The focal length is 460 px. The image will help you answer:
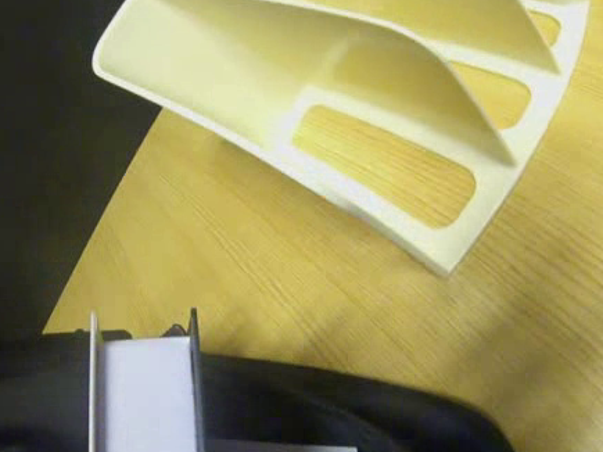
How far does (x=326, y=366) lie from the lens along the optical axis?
0.978ft

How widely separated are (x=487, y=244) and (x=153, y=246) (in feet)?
1.227

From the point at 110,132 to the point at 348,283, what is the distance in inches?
16.38

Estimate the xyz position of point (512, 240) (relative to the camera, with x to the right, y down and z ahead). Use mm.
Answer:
(128, 3, 247)

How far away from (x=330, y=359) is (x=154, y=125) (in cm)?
45.0

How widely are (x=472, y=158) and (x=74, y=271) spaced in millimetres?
594

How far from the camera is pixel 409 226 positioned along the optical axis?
0.297 metres

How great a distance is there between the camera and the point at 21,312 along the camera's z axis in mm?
595

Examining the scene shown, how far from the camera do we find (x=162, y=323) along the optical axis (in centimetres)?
43.8

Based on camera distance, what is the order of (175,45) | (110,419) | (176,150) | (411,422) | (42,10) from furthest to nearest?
(176,150), (42,10), (175,45), (411,422), (110,419)

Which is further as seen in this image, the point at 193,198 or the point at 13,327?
the point at 13,327

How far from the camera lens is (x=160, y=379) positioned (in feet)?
0.426

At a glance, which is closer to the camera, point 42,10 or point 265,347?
point 265,347

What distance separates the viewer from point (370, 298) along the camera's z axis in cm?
29.7

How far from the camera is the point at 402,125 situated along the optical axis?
323mm

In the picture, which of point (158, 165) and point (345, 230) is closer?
point (345, 230)

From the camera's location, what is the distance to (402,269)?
0.951ft

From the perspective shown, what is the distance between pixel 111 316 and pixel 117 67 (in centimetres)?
36.8

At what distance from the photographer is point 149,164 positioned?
568 millimetres

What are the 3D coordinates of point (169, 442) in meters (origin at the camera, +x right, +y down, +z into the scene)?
(-0.036, 0.073, 0.115)

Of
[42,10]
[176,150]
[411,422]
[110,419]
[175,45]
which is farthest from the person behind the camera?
[176,150]

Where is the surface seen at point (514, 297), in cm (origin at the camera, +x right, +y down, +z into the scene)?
(12.6, 3.7, 23.5)

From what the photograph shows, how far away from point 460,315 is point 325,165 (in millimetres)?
169
